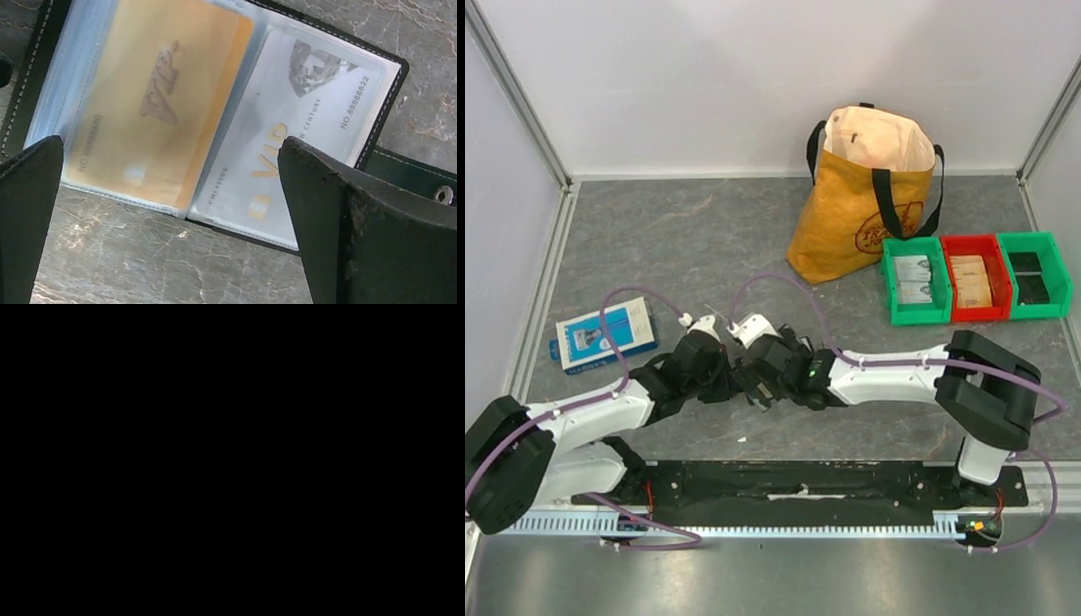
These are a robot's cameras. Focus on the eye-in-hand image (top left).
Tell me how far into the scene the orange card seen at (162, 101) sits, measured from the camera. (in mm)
I'd estimate 157 mm.

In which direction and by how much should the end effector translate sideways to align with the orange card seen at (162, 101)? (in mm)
About 3 mm to the left.

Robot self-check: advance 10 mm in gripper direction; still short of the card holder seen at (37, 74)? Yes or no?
Yes

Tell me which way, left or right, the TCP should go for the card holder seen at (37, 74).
left

